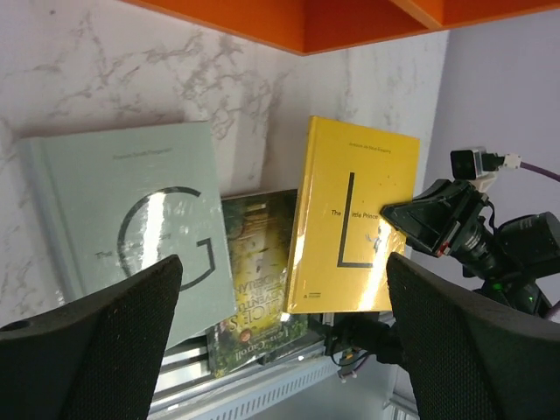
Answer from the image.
What is the distance between the camera and the spot at (321, 25), in cm?
42.9 centimetres

I'm wondering how far the spot at (261, 295) is from the spot at (153, 113). (in cm)
24.7 centimetres

what is distance of the spot at (261, 295) to the camera
(in cm)
43.5 centimetres

